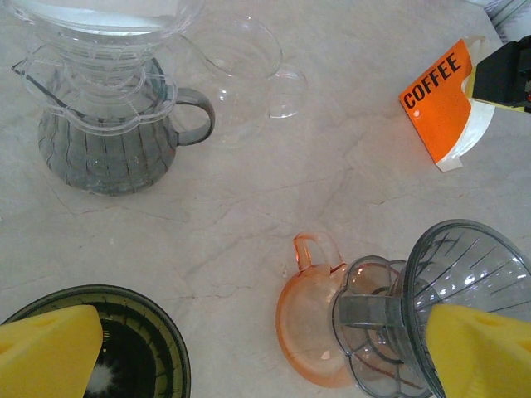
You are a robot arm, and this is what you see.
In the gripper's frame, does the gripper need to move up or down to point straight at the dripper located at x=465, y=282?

down

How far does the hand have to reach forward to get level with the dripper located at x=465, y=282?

9.1 cm

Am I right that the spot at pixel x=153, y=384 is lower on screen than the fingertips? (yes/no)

yes

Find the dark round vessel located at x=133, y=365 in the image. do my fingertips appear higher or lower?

higher

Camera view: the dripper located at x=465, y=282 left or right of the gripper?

right

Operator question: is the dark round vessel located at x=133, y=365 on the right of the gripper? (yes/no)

no

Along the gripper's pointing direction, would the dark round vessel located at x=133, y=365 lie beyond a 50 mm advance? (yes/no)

yes

